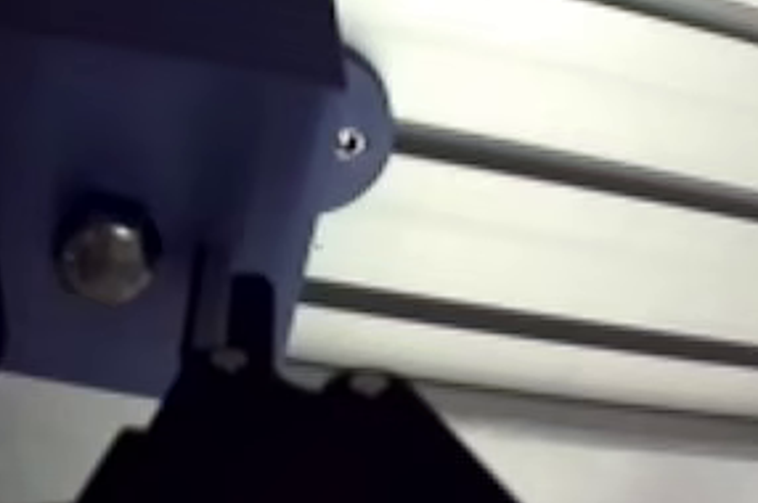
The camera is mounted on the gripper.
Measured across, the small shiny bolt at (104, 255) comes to 0.7 in.
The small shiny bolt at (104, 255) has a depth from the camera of 7.0 in.
